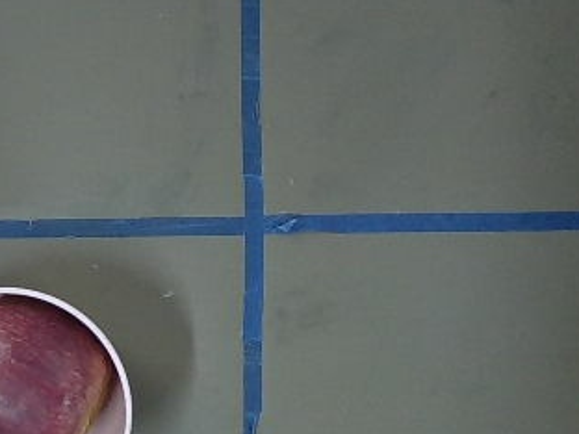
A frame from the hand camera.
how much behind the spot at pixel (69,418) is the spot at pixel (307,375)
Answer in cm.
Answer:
about 7.6 cm
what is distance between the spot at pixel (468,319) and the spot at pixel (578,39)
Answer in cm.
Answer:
about 15.3 cm
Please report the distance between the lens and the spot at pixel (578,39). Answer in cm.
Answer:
about 46.3 cm
